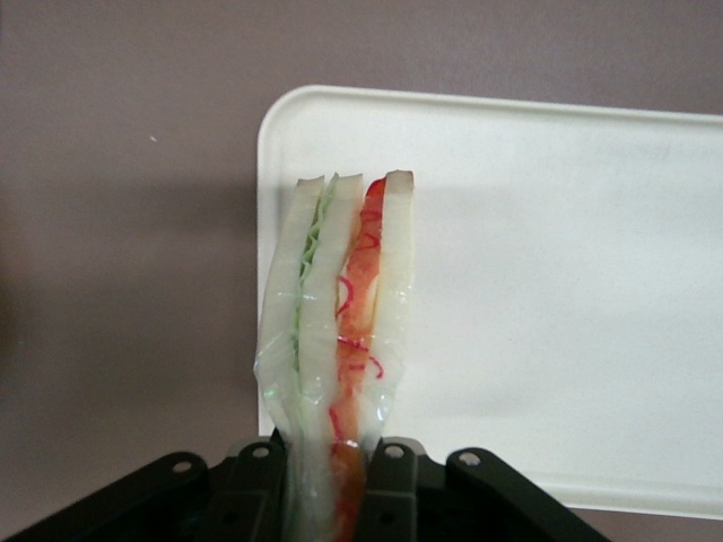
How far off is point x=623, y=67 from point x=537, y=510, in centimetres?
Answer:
24.6
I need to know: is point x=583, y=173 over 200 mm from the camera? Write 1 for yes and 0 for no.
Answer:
1
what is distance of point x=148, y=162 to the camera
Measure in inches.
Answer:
10.4
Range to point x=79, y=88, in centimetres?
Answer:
25.3
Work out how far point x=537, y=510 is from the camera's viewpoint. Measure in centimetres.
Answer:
9.3
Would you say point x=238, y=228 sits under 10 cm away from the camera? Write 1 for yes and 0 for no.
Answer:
0
